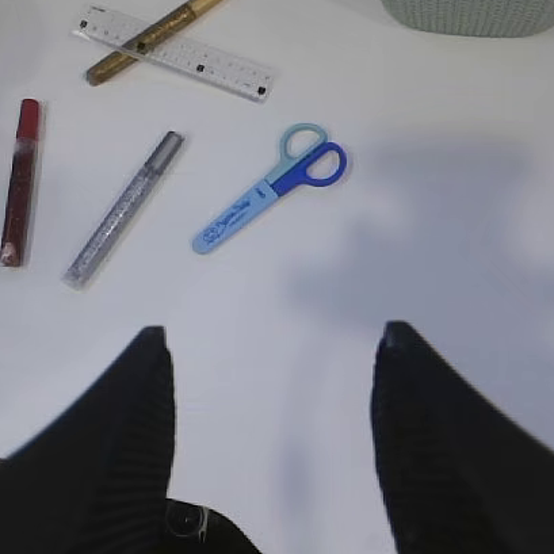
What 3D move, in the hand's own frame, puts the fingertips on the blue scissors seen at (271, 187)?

Right by 0.7 cm / down by 10.6 cm / forward by 32.2 cm

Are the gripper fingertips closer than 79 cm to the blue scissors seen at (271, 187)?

Yes

